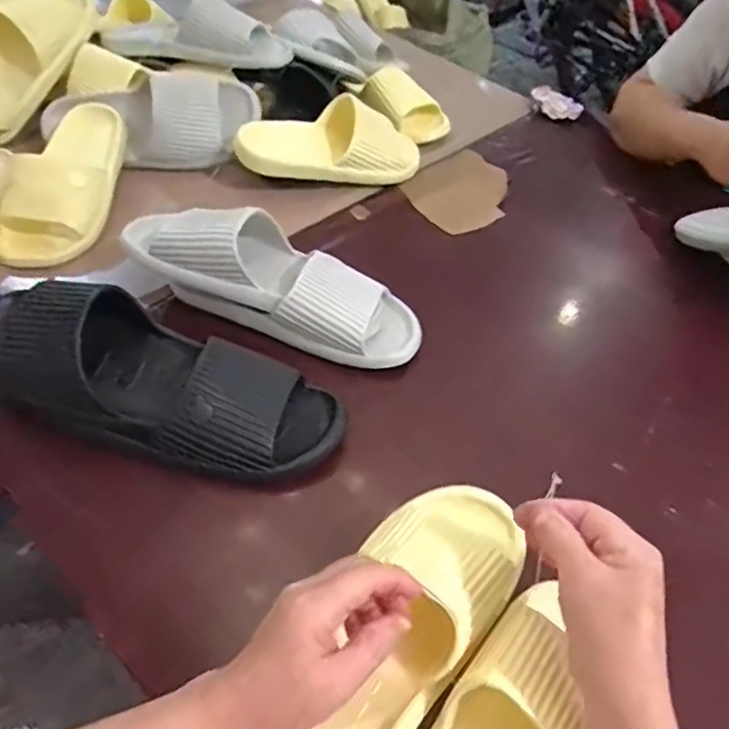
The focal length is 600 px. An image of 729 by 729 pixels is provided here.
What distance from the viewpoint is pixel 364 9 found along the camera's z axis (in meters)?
1.621

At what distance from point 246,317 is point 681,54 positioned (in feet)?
2.537

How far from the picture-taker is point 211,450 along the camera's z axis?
508mm

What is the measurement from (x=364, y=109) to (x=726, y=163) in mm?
485

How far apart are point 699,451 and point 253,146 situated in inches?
24.94

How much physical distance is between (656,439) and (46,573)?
42.30 inches

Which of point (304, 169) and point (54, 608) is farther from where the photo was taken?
point (54, 608)

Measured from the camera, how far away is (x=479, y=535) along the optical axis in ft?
1.487

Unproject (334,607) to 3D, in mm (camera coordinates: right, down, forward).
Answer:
(-17, 135, 336)

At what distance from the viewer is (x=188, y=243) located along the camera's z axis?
584 mm

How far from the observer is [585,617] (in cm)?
33.6

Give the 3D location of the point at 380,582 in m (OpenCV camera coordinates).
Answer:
(0.009, 0.126, 0.348)

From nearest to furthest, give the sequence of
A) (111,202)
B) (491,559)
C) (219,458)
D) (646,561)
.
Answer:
(646,561)
(491,559)
(219,458)
(111,202)

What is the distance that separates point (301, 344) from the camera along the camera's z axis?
1.989ft

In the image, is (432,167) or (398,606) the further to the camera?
(432,167)

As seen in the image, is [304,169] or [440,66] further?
[440,66]

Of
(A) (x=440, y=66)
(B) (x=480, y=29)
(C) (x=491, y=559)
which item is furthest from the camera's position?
(B) (x=480, y=29)

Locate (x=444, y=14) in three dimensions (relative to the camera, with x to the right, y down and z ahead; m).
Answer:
(0.213, -0.927, 1.600)

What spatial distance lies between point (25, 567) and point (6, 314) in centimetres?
77.4

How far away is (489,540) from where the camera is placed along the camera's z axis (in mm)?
455

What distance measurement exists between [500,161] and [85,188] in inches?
23.26

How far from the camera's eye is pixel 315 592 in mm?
339

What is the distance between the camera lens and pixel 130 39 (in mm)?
846
